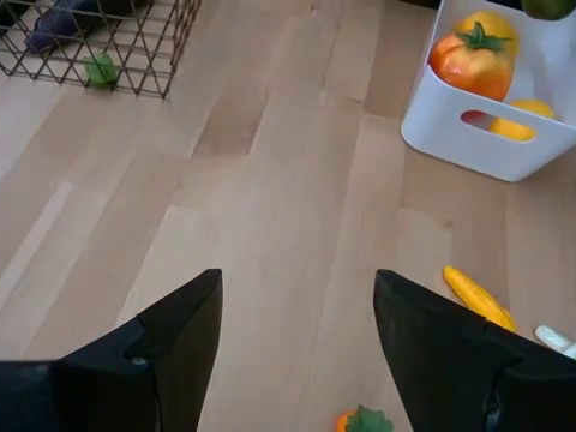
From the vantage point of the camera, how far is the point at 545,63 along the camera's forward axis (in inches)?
17.07

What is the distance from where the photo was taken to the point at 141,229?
30.4 centimetres

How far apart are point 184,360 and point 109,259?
24.3 cm

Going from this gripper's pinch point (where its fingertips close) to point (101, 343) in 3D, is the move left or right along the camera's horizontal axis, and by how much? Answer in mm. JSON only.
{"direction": "left", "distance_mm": 35}

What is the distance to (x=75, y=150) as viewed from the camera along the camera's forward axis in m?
0.332

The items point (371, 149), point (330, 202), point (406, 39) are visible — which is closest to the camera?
point (330, 202)

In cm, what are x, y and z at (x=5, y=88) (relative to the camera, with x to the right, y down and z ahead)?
(-27.3, -12.3, 35.6)

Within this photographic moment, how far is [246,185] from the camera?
336 millimetres

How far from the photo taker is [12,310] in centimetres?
26.2

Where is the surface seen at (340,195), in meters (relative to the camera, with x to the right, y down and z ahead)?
(0.045, -0.018, 0.343)

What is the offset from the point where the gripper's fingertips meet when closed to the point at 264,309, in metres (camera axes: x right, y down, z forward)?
(-0.021, 0.048, 0.176)

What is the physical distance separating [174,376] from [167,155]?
0.972ft

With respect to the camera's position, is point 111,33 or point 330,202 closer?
point 330,202

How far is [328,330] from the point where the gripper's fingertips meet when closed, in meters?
0.187

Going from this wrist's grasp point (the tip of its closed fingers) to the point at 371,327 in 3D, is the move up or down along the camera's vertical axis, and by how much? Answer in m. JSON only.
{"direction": "down", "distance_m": 0.062}

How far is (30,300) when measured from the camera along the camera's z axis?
267 mm

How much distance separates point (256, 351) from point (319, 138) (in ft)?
0.664

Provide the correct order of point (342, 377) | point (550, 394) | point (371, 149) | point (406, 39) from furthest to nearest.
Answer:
point (406, 39) > point (371, 149) > point (342, 377) > point (550, 394)

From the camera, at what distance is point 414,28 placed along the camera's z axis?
1.545ft

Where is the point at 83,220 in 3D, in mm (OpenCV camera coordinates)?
(-165, 3, 302)

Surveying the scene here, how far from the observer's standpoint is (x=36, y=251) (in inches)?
11.19

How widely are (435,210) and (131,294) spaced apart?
10.25 inches

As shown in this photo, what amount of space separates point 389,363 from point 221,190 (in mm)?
249

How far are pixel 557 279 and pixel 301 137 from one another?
24.6 centimetres

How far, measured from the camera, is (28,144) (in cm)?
32.9

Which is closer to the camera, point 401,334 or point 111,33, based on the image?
point 401,334

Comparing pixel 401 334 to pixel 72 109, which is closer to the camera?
pixel 401 334
